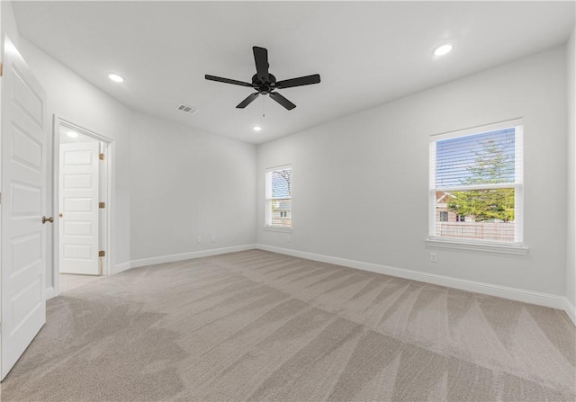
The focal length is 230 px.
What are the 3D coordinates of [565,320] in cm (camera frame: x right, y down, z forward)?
(263, 113, 214)

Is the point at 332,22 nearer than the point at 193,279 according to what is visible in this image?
Yes

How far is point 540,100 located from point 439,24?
1.54 m

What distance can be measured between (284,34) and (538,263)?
3.67 meters

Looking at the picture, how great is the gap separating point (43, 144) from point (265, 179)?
4.18m

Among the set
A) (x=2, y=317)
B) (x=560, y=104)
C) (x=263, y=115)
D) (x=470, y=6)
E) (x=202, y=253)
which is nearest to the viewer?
(x=2, y=317)

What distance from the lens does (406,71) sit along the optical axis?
284 centimetres

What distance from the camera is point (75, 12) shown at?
2020 mm

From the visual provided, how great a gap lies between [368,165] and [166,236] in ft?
13.3

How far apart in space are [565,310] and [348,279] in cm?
222

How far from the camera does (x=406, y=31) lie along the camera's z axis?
7.21ft

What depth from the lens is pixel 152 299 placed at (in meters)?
2.62

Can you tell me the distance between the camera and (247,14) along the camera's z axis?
203cm

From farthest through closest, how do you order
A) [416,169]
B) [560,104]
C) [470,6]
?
[416,169]
[560,104]
[470,6]

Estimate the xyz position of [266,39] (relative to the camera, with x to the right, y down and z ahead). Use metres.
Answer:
(-0.21, -1.64, 2.30)

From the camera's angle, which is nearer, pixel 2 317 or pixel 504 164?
pixel 2 317

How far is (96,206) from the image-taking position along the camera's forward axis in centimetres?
363

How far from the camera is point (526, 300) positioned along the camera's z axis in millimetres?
2555

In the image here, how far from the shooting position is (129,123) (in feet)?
13.0

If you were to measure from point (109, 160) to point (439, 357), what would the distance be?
475 centimetres

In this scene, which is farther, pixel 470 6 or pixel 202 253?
pixel 202 253

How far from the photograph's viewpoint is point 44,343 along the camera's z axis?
5.79 ft

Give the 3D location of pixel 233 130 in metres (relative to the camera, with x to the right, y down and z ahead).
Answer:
(-1.21, -1.56, 5.02)
